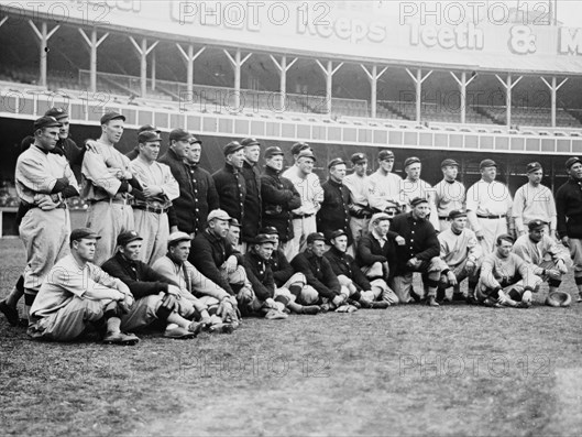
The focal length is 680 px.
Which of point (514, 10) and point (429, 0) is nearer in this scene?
point (429, 0)

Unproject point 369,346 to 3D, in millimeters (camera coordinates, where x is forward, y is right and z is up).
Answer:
(5973, 682, -1114)

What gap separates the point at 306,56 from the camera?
1159 inches

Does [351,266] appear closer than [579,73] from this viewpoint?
Yes

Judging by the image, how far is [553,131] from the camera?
32.2 m

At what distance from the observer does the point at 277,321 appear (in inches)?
298

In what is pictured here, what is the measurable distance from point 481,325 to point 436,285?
2193mm

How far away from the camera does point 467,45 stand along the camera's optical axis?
115ft

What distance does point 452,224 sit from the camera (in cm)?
985

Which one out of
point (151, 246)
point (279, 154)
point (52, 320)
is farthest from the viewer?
point (279, 154)

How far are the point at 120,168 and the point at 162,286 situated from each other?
145cm

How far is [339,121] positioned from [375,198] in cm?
2009

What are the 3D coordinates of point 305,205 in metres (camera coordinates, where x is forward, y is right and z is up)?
(9.36, 0.20, 0.18)

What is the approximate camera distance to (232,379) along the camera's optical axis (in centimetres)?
491

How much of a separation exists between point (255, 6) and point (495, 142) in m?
12.6

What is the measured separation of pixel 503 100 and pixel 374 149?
10.3 meters

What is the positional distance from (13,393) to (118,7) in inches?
1027

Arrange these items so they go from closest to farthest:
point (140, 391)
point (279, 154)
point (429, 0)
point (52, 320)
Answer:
point (140, 391) → point (52, 320) → point (279, 154) → point (429, 0)

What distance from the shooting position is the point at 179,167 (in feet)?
26.4

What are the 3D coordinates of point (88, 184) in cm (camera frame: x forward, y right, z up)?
(710, -211, 35)

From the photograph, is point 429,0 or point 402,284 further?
point 429,0

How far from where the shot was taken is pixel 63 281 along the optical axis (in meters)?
6.09

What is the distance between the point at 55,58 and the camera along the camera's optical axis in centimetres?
2893
